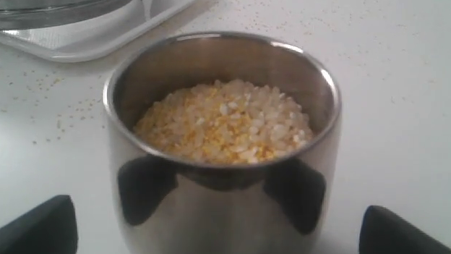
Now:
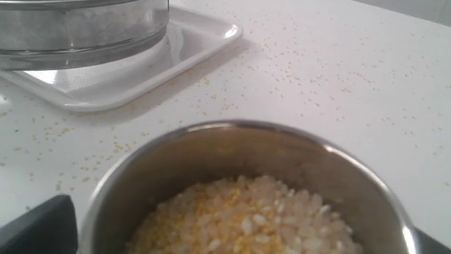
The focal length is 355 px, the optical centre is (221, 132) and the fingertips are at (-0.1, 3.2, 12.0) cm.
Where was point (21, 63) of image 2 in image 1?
[4, 23]
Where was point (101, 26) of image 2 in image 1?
out of view
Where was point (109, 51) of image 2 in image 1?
[86, 8]
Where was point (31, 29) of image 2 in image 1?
out of view
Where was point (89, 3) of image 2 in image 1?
out of view
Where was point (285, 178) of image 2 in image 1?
[251, 80]
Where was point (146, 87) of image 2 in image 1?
[127, 38]
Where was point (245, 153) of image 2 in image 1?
[219, 63]
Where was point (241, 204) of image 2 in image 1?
[218, 97]
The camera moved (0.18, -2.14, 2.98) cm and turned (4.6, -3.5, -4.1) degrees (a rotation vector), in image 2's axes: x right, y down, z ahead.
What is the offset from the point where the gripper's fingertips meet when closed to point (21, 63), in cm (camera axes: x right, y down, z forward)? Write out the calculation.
Same point in image 1: (4, 23)
Lens distortion: small
Corrected for the turn = (4, 23) rotated by (-4.6, 3.5, 4.1) degrees = (44, 43)
Disparity in x = 44 - 21 = 23 px
Pixels from centre = 44 - 221 = -177 px
Depth = (focal length * move right - pixels from centre * move ahead) / disparity = (355 * 0.18 - (-177) * 2.98) / 23 = (63.9 - (-527.46)) / 23 = 591.36 / 23 = 25.7 cm
Right of the camera ≈ -14.3 cm
Down from the camera ≈ -4.9 cm
Offset = (right, down, depth) - fingertips = (-14.3, -4.9, 25.7) - (-0.1, 3.2, 12.0) = (-14.2, -8.1, 13.7) cm
If I closed now, would that point be between the fingertips? no
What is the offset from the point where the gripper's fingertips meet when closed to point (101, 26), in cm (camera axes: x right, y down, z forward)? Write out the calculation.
Same point in image 1: out of view, so can't triangulate
Depth by eye ≈ 25.9 cm
Right of the camera = (x - centre x) * depth / focal length = (101 - 221) * 25.9 / 355 = -8.8 cm
Down from the camera = (y - centre y) * depth / focal length = (26 - 132) * 25.9 / 355 = -7.7 cm
Offset = (right, down, depth) - fingertips = (-8.8, -7.7, 25.9) - (-0.1, 3.2, 12.0) = (-8.7, -10.9, 13.9) cm
If I closed now, would that point be between the fingertips? no
